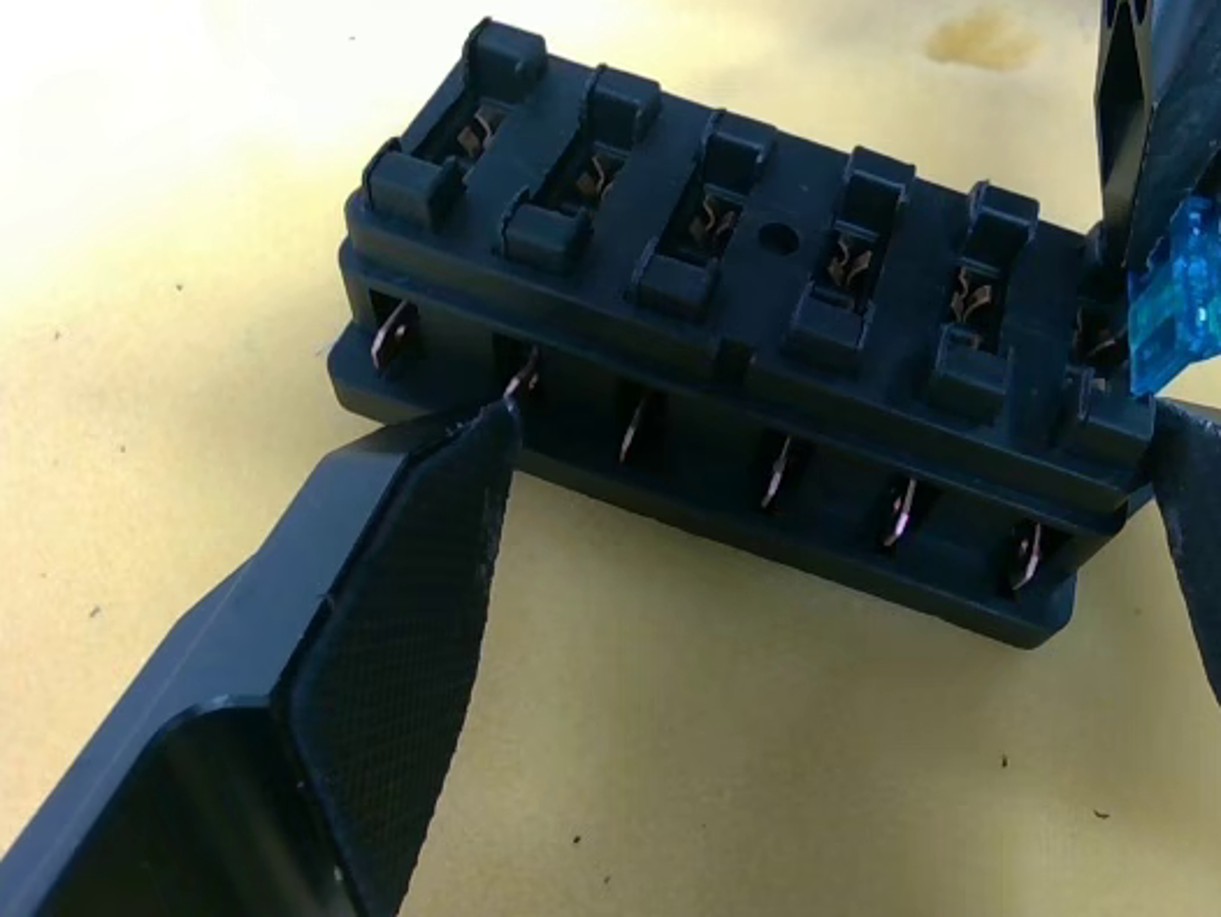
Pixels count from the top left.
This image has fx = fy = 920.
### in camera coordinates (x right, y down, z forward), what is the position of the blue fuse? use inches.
(1.6, -0.2, 3.4)

